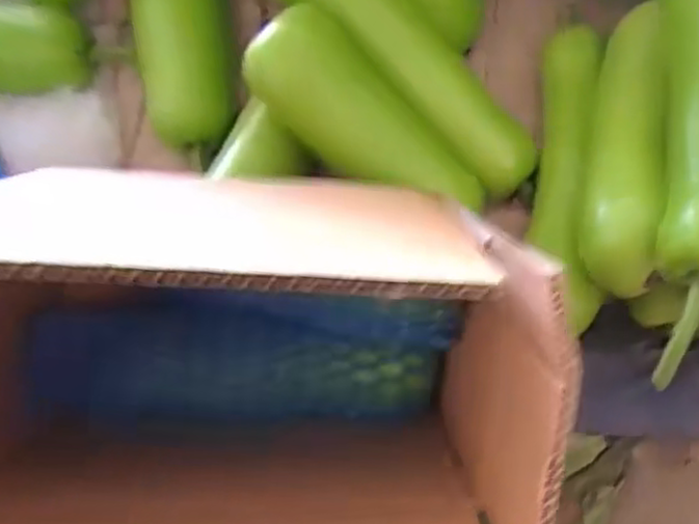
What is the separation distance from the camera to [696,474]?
19.12 inches

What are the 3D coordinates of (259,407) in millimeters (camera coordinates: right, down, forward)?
(-53, 94, 467)

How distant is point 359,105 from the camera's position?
539mm

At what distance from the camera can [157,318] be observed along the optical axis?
1.516 ft

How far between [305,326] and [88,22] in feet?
1.113

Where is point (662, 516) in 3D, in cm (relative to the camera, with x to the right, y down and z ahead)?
(22.3, 18.0, 48.0)

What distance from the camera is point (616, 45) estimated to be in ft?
1.729

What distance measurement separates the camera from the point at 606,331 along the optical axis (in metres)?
0.501

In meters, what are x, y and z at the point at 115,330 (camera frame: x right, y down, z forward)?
(-0.131, 0.045, 0.454)

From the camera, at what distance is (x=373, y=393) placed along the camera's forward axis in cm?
45.9

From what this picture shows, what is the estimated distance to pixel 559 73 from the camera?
22.58 inches

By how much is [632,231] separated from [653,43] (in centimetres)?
13.0

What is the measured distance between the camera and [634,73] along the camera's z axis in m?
0.495

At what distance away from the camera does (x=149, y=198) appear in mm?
492
